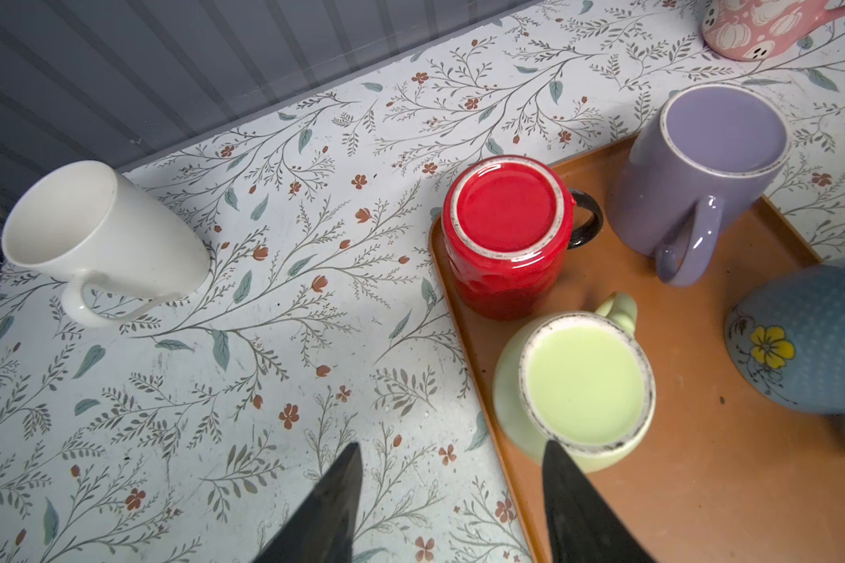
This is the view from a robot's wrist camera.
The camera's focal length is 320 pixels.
the white mug near (82,207) left-right relation to gripper: left
fingertip centering move for the orange tray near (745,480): right: 18.7 cm, down: 11.0 cm
the blue mug near (816,332) left/right from fingers: right: 19.3 cm
tip-to-red mug near (506,214) offset: right: 3.6 cm, up: 3.0 cm, forward: 13.2 cm
wrist-cam vertical offset from the gripper's centerline to the white mug near (82,207): up: 1.8 cm
